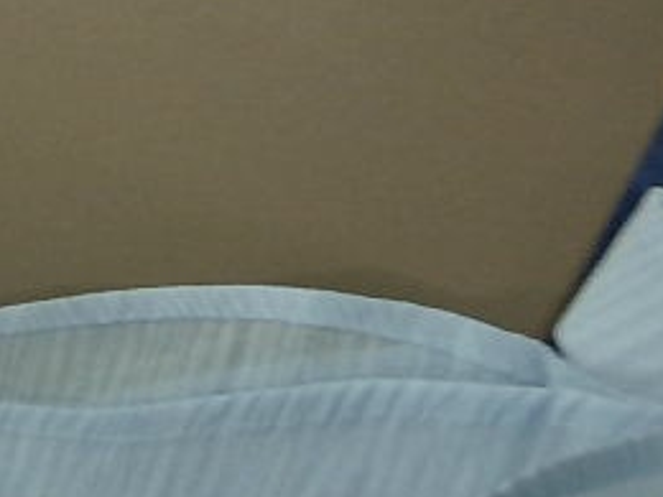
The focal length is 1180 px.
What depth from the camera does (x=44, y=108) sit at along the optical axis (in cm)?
29.6

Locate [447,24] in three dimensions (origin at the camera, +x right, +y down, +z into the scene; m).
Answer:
(0.026, -0.051, 0.271)

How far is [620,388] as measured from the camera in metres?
0.258

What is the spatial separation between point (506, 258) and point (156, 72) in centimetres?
9.5

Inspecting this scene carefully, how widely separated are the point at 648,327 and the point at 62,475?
140mm

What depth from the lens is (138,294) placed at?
288mm

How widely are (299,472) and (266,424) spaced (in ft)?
0.042

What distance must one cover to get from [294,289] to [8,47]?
0.330 feet

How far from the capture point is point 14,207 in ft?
0.974

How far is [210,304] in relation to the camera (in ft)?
0.925

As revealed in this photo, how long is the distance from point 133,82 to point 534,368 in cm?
11.6

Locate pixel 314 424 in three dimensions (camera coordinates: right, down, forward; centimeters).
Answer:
(-0.4, 3.9, 27.3)

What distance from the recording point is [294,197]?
27.9 cm

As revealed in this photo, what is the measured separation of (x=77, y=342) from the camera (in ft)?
0.955

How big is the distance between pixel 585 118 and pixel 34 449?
153mm

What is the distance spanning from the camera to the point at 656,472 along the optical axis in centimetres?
25.0

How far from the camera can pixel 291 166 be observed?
0.279m

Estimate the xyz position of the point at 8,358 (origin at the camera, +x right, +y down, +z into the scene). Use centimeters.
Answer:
(-8.2, 2.8, 29.5)
